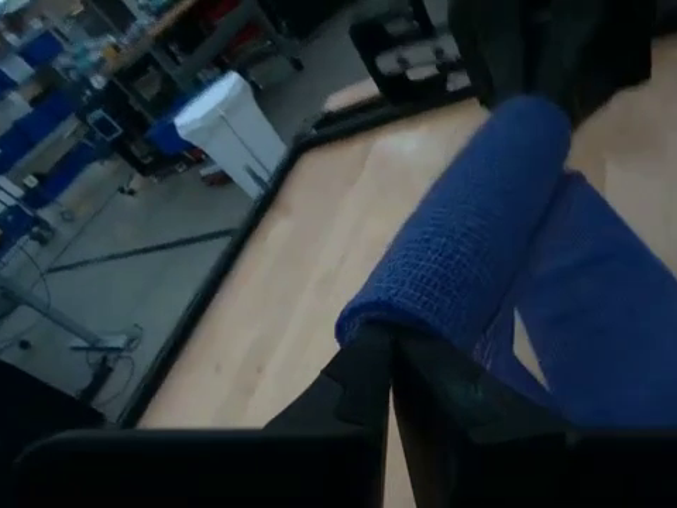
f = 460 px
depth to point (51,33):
458.8 cm
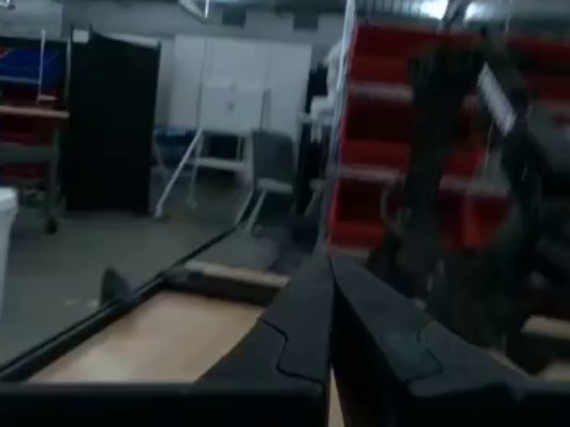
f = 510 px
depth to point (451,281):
54.2 cm
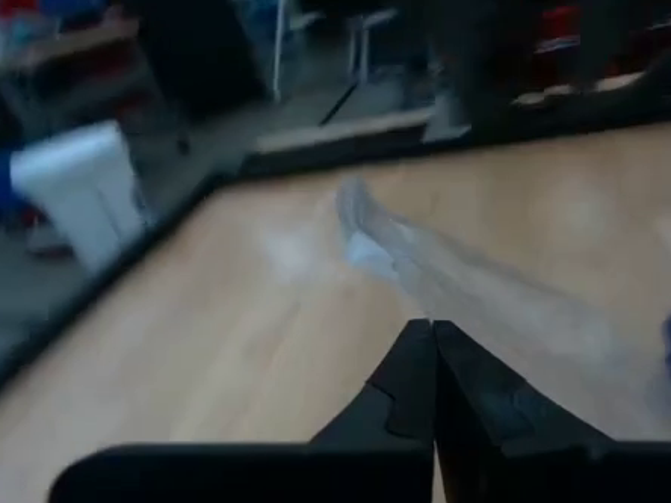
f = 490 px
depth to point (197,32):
422.1 cm
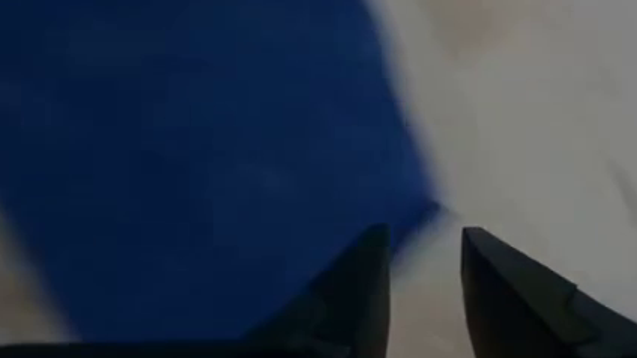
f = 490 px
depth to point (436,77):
14.5 cm
